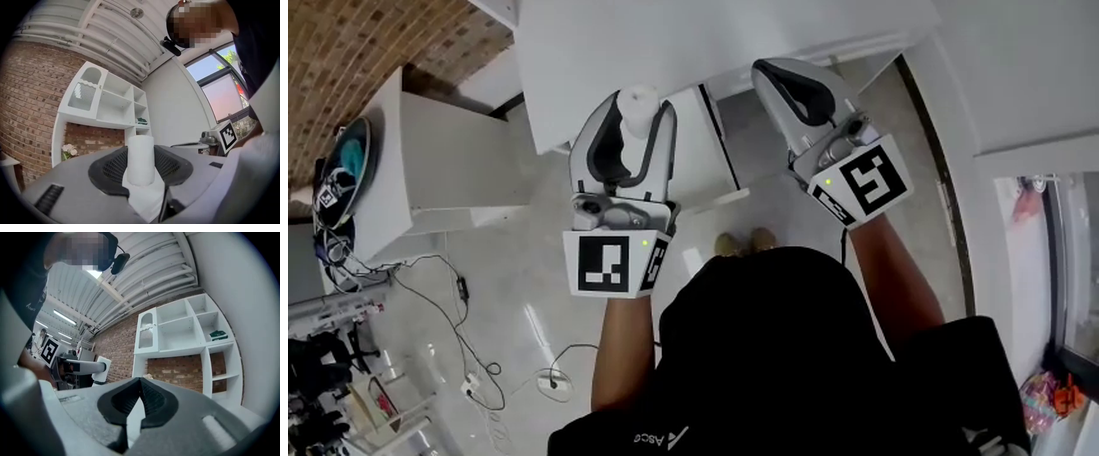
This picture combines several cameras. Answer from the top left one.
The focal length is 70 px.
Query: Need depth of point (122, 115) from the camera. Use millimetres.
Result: 995 millimetres
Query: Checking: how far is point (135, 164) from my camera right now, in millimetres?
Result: 92 millimetres
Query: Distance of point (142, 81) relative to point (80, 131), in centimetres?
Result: 197.9 centimetres
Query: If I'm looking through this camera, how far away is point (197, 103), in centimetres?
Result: 83.2 centimetres
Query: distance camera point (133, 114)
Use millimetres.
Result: 831 millimetres
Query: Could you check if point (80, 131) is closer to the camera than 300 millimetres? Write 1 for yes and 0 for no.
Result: 0
